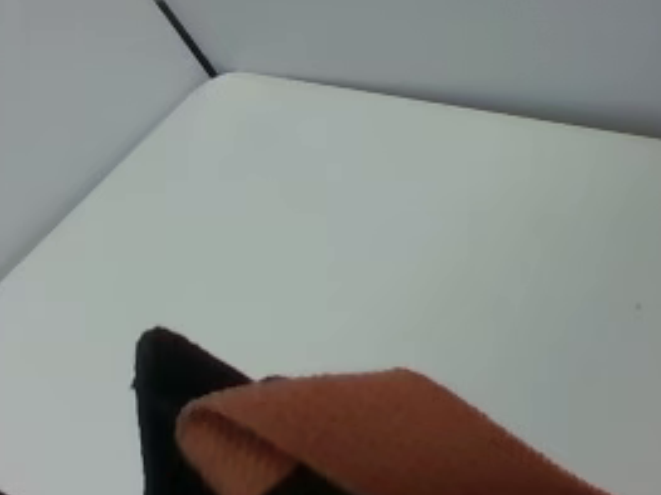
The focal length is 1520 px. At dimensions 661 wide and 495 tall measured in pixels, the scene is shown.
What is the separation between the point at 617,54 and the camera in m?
0.624

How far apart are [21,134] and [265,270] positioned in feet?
0.719

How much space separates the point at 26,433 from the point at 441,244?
0.708 feet

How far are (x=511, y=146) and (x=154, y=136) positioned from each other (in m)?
0.269

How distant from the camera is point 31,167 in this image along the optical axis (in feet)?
2.837

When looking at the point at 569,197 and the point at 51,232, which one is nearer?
the point at 569,197

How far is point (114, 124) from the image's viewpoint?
88.9 cm

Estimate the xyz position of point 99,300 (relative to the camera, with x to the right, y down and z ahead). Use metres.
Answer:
(-0.116, 0.027, 0.767)

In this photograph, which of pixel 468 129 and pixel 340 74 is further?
pixel 340 74

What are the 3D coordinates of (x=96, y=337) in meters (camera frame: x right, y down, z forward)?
(-0.114, 0.044, 0.741)

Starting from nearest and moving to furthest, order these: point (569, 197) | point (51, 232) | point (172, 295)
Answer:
point (569, 197)
point (172, 295)
point (51, 232)

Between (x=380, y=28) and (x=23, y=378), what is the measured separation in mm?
244

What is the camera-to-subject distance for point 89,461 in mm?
667

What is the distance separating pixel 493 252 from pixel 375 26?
161 millimetres

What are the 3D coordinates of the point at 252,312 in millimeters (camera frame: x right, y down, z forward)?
(-35, 30, 687)

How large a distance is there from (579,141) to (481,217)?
0.177ft

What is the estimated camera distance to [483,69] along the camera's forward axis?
70.2 cm

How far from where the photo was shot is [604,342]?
55.4 centimetres

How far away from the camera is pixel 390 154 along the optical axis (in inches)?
28.65

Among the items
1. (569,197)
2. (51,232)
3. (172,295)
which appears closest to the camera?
(569,197)

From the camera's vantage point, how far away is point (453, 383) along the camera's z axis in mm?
582

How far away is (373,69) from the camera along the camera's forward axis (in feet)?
2.539
